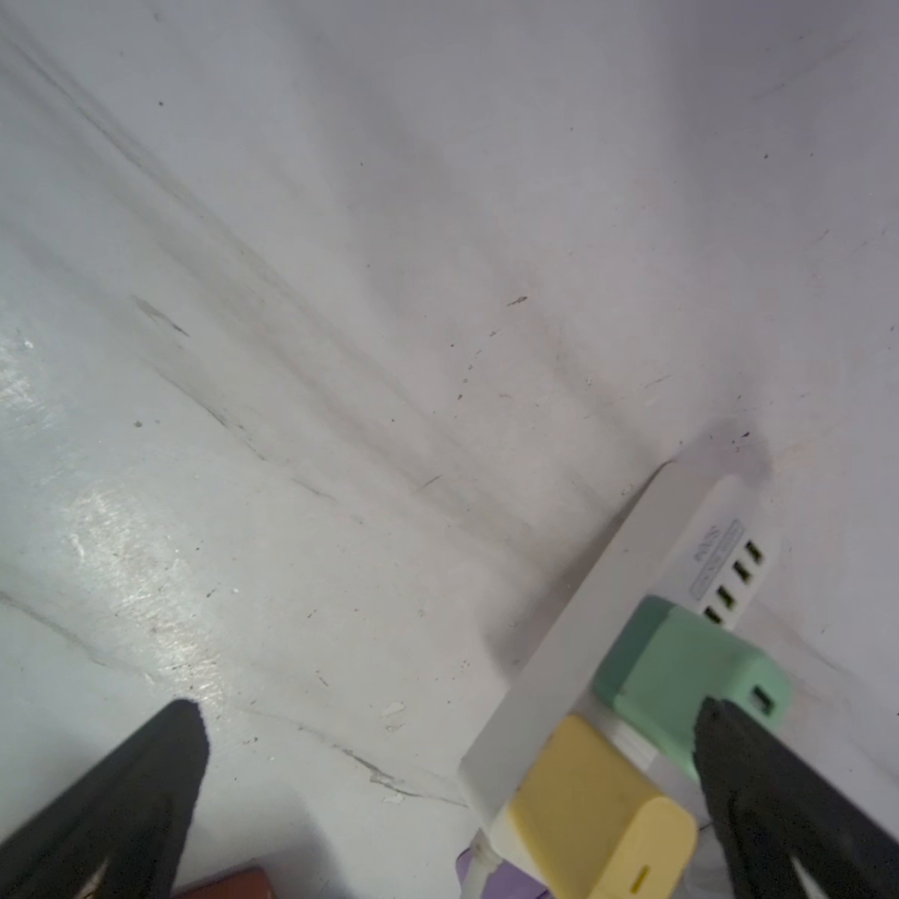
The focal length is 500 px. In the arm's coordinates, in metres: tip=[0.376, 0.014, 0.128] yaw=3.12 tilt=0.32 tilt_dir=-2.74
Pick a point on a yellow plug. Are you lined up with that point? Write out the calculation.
Yellow plug: at (610, 837)
Spot straight below the gripper: (379, 486)
Error right in the picture ≈ 0.054 m
Error up in the picture ≈ -0.080 m
Picture right, in the arm's axes = (cos(yaw), sin(yaw)) = (cos(3.12), sin(3.12)) = (-1.000, 0.022)
Picture up, in the arm's axes = (-sin(yaw), cos(yaw)) = (-0.022, -1.000)
Move = error right · picture right + error up · picture up = 0.054 · (-1.000, 0.022) + (-0.080) · (-0.022, -1.000) = (-0.052, 0.081) m
Goal = tip + move = (0.376, 0.014) + (-0.052, 0.081) = (0.324, 0.095) m
Length of the move = √((-0.052)² + 0.081²) = 0.096 m
Lined up (within 0.02 m)? 0.096 ≥ 0.02, so no
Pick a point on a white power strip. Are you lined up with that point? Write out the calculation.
White power strip: at (690, 551)
Spot straight below the gripper: (379, 486)
Error right in the picture ≈ 0.119 m
Error up in the picture ≈ -0.027 m
Picture right, in the arm's axes = (cos(yaw), sin(yaw)) = (cos(3.12), sin(3.12)) = (-1.000, 0.022)
Picture up, in the arm's axes = (-sin(yaw), cos(yaw)) = (-0.022, -1.000)
Move = error right · picture right + error up · picture up = 0.119 · (-1.000, 0.022) + (-0.027) · (-0.022, -1.000) = (-0.118, 0.030) m
Goal = tip + move = (0.376, 0.014) + (-0.118, 0.030) = (0.258, 0.044) m
Length of the move = √((-0.118)² + 0.030²) = 0.122 m
Lined up (within 0.02 m)? 0.122 ≥ 0.02, so no
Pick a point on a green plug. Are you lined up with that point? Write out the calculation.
Green plug: at (675, 660)
Spot straight below the gripper: (379, 486)
Error right in the picture ≈ 0.092 m
Error up in the picture ≈ -0.048 m
Picture right, in the arm's axes = (cos(yaw), sin(yaw)) = (cos(3.12), sin(3.12)) = (-1.000, 0.022)
Picture up, in the arm's axes = (-sin(yaw), cos(yaw)) = (-0.022, -1.000)
Move = error right · picture right + error up · picture up = 0.092 · (-1.000, 0.022) + (-0.048) · (-0.022, -1.000) = (-0.091, 0.050) m
Goal = tip + move = (0.376, 0.014) + (-0.091, 0.050) = (0.285, 0.064) m
Length of the move = √((-0.091)² + 0.050²) = 0.104 m
Lined up (within 0.02 m)? 0.104 ≥ 0.02, so no
